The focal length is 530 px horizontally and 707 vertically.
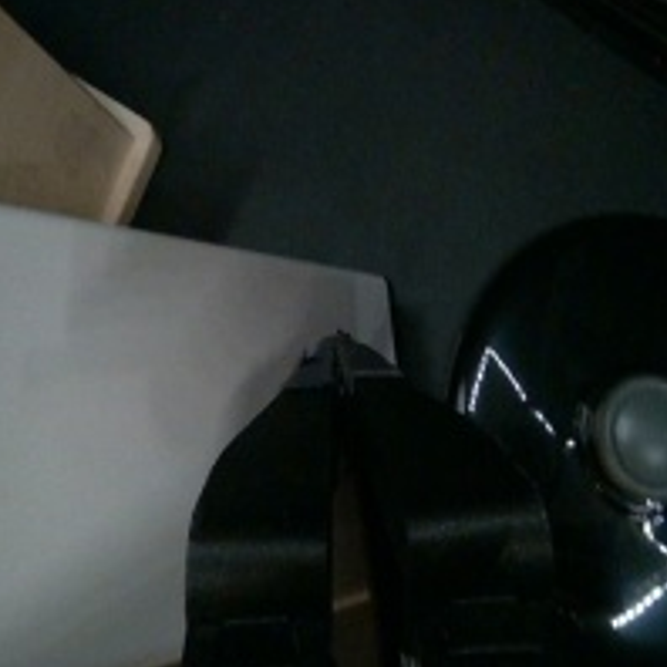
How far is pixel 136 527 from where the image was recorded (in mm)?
105

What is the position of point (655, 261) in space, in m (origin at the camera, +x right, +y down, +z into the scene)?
(0.101, -0.017, 0.170)

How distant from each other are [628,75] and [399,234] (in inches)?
3.56

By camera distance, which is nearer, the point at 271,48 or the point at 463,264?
the point at 463,264

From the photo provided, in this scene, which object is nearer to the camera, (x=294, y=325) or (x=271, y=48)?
(x=294, y=325)

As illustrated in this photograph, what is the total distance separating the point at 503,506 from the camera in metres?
0.076

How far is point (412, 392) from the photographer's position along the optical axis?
107 mm

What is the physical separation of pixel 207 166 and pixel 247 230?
0.032 meters

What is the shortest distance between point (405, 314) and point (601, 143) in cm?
8.2

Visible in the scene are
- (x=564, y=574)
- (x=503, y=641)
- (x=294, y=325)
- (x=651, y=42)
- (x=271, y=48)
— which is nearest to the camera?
(x=503, y=641)

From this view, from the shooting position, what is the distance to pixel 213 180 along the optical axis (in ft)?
0.748

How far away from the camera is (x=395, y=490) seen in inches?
3.23

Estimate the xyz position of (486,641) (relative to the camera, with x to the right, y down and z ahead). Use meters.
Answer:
(0.020, 0.031, 0.072)

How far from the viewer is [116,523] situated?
0.336 feet

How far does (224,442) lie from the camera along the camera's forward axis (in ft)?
0.401

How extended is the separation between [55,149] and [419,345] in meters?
0.146

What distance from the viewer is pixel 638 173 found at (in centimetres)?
18.4

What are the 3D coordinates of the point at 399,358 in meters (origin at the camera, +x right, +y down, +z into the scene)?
(0.024, 0.007, 0.196)

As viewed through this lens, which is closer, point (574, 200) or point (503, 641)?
point (503, 641)

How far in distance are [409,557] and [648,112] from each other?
170mm

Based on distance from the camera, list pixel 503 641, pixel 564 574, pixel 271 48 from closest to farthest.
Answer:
pixel 503 641
pixel 564 574
pixel 271 48

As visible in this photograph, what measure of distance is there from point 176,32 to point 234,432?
7.14 inches

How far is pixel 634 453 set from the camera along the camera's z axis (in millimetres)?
147
